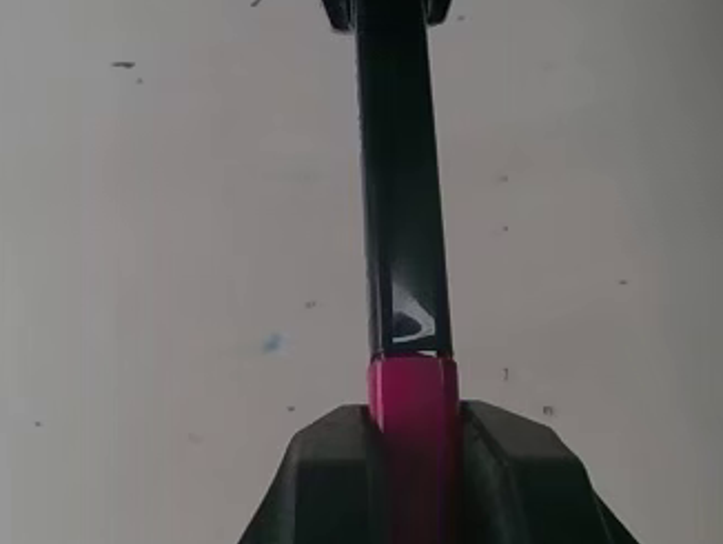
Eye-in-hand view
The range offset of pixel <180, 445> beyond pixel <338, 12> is 3.2 centimetres.
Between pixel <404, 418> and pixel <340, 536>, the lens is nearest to pixel <340, 536>.
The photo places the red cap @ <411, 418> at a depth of 9.2 centimetres.
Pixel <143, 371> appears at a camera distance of 16.3 centimetres.
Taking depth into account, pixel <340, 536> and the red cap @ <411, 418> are 2.6 centimetres apart.
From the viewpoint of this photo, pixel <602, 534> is 7.0 centimetres away.
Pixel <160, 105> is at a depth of 19.6 centimetres.
